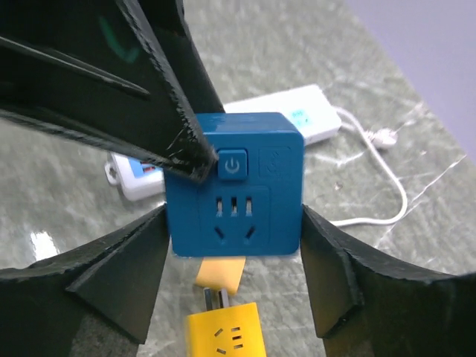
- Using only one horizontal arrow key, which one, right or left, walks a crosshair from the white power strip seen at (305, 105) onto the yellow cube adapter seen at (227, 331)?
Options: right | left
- left
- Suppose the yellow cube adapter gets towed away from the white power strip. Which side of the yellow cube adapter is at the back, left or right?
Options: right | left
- right
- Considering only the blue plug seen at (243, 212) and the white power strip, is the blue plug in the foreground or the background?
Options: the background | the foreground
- the foreground
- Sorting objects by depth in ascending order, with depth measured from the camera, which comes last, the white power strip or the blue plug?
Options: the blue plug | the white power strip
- the white power strip
